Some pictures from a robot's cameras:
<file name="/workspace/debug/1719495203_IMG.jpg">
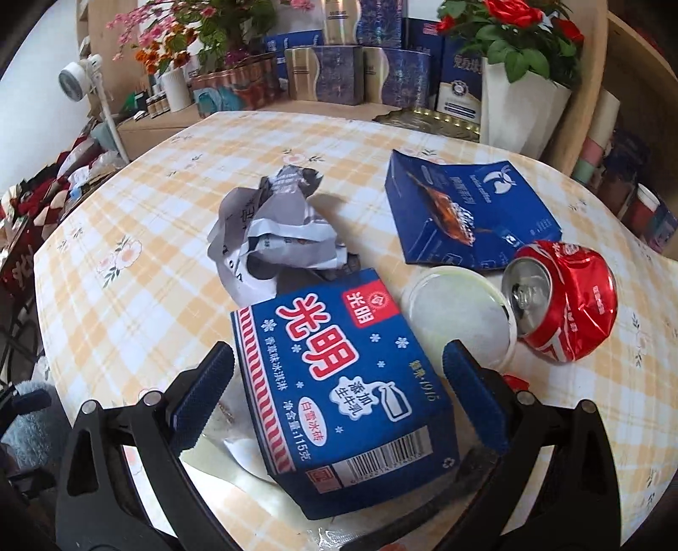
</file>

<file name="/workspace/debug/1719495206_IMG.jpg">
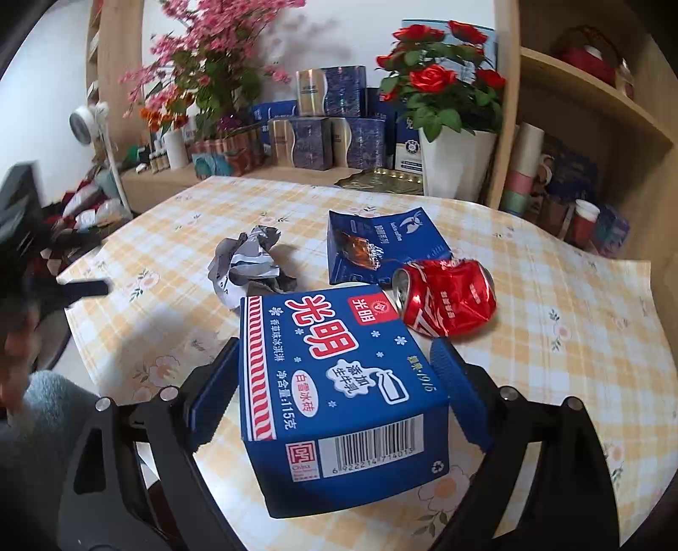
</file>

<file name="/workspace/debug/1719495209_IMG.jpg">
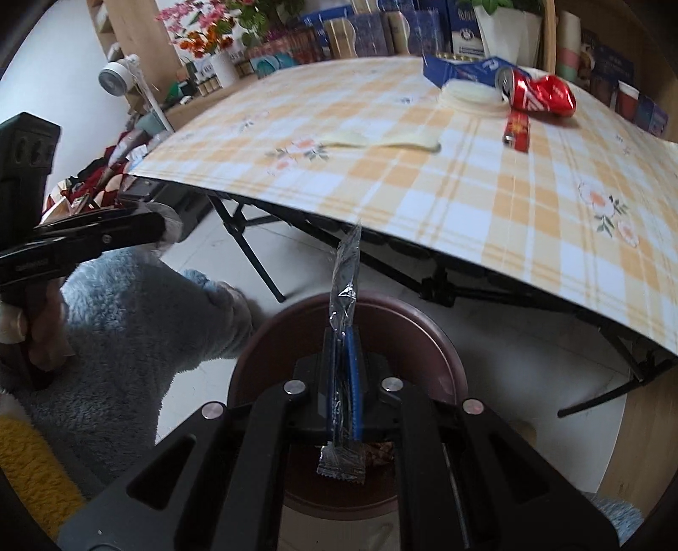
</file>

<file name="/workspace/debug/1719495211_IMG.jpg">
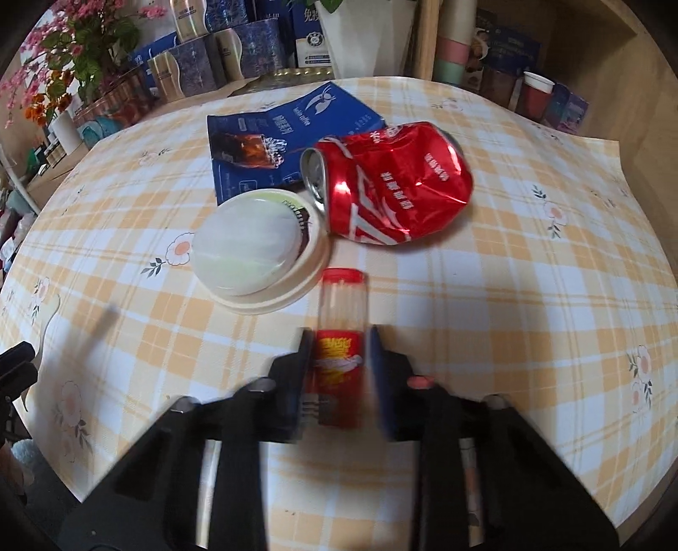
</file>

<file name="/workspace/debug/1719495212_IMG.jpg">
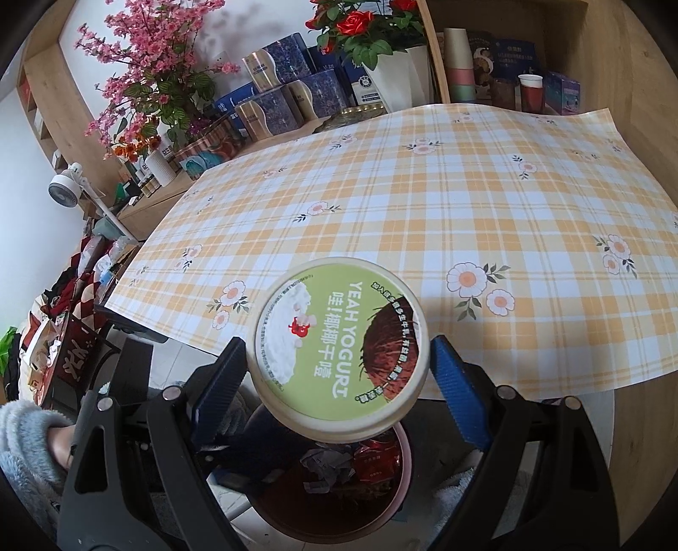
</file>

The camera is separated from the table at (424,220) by 28.3 cm.
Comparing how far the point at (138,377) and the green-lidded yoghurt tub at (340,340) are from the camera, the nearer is the green-lidded yoghurt tub at (340,340).
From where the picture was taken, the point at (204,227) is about 46.1 cm away.
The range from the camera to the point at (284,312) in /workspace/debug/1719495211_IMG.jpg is 13.9 cm.
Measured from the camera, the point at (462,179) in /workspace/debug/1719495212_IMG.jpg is 30.8 cm away.
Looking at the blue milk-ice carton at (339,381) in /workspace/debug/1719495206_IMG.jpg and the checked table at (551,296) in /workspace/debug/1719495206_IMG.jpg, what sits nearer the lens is the blue milk-ice carton.
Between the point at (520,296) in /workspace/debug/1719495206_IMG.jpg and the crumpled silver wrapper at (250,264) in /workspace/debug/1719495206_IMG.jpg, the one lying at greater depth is the point at (520,296) in /workspace/debug/1719495206_IMG.jpg.
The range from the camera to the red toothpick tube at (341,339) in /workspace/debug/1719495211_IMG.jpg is 12.2 cm.
